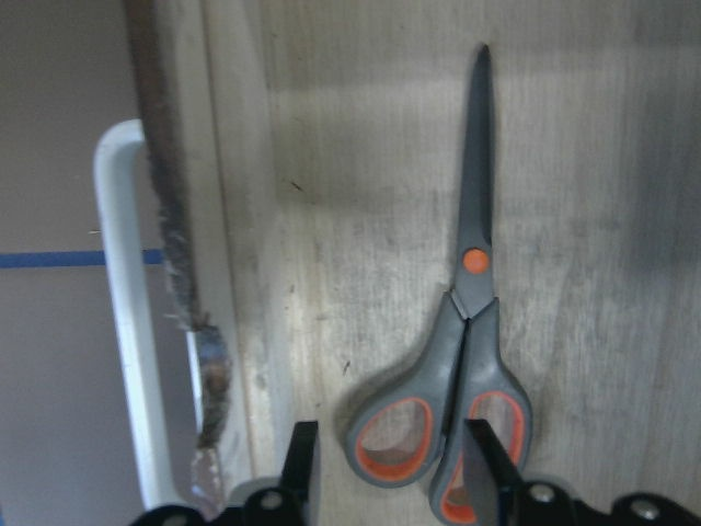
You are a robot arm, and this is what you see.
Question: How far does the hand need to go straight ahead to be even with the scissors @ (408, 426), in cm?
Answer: 7 cm ahead.

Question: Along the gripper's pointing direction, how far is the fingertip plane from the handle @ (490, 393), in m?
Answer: 0.06 m ahead.

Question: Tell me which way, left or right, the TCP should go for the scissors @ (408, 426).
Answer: For the scissors @ (408, 426), it's right.

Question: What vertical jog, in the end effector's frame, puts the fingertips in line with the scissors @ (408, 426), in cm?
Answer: Move 2 cm down.

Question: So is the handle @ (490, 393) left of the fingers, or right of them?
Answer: Pretty sure it's right.

